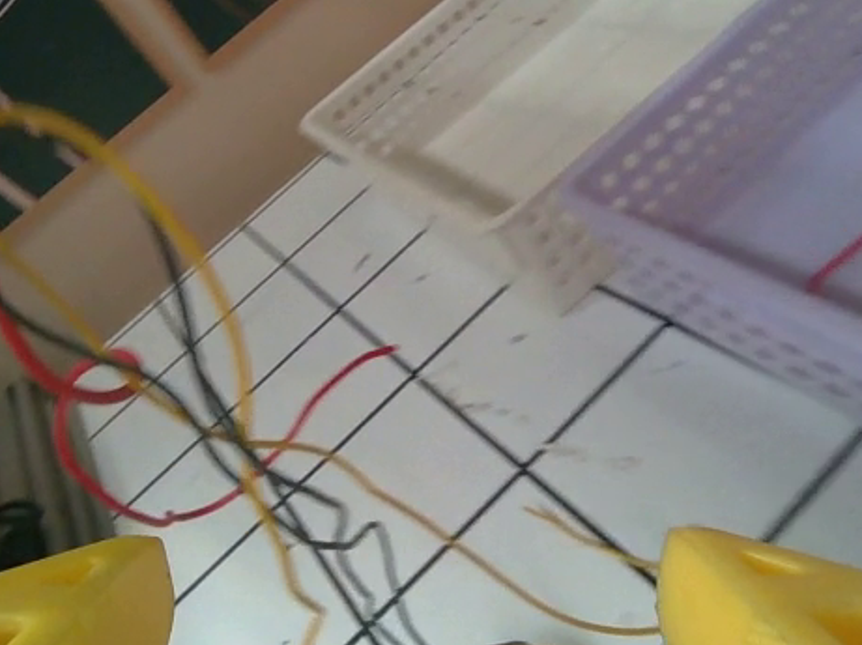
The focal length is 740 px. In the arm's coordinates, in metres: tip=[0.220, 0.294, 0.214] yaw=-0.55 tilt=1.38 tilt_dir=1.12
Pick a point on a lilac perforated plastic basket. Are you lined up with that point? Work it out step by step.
Lilac perforated plastic basket: pixel (840, 103)
Spot straight below the gripper: below the image
Offset right in the image ≈ 0.163 m
Offset up in the image ≈ 0.311 m
Image right, in the arm's axes = (cos(yaw), sin(yaw)) = (cos(-0.55), sin(-0.55)) = (0.853, -0.523)
Image up, in the arm's axes = (-sin(yaw), cos(yaw)) = (0.523, 0.853)
Move = offset right × image right + offset up × image up = 0.163 × (0.853, -0.523) + 0.311 × (0.523, 0.853) = (0.302, 0.180) m
Target = tip + move = (0.220, 0.294) + (0.302, 0.180) = (0.522, 0.474) m
Distance to move = √(0.302² + 0.180²) = 0.352 m
Lined up (within 0.02 m)? 0.352 ≥ 0.02, so no
